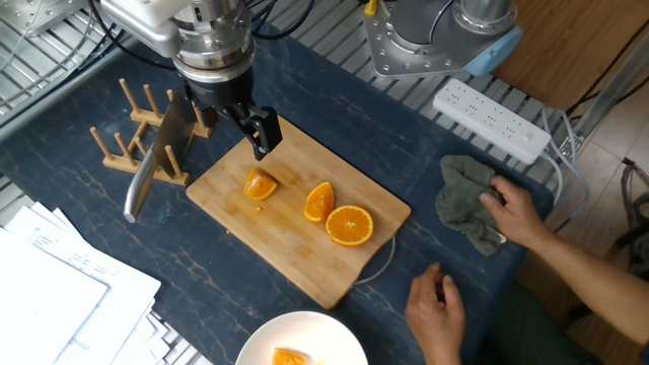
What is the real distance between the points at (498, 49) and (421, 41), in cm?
18.5
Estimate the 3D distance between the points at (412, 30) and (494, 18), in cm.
19.9
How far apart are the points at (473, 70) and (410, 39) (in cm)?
16.4
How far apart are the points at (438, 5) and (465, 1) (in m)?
0.097
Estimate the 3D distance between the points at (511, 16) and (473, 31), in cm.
6.9
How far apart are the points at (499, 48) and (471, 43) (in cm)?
5.1
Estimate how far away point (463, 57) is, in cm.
89.2
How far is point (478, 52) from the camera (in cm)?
86.5
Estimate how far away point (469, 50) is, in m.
0.873
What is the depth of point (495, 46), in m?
0.846
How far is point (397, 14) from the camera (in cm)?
98.4
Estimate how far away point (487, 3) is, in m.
0.780
